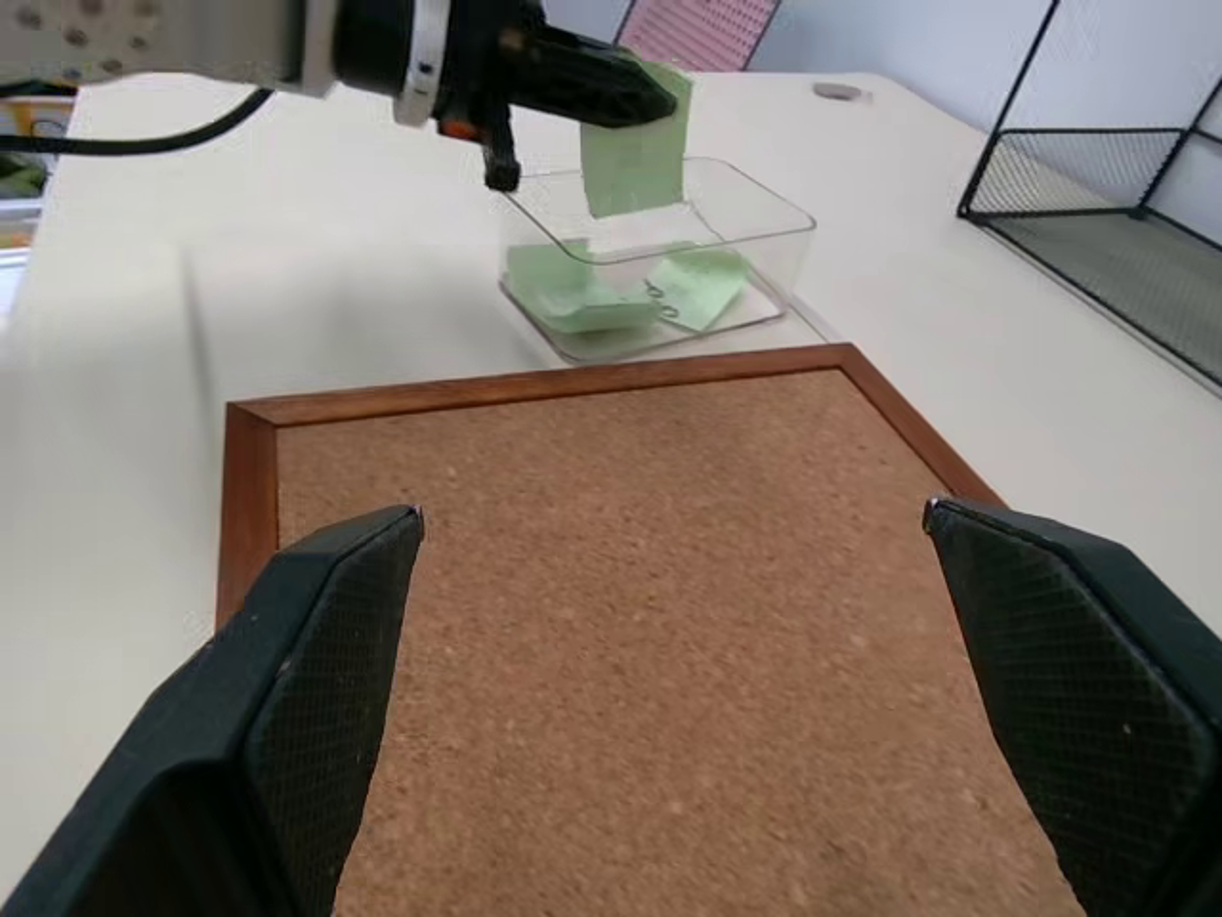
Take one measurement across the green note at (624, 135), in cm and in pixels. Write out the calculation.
Real size: about 4.6 cm
Endpoints: (580, 132), (683, 141)
Size in the image = sqrt((683 - 580)^2 + (141 - 132)^2) = 103 px
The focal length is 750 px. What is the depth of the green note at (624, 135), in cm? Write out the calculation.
Depth = focal length * real size / size in the image = 750 * 4.6 / 103 = 33.5 cm
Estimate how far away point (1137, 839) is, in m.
0.063
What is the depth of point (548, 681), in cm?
22.2
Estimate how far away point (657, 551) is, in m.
0.265
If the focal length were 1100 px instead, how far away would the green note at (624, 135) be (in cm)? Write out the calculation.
Depth = focal length * real size / size in the image = 1100 * 4.6 / 103 = 49.1 cm
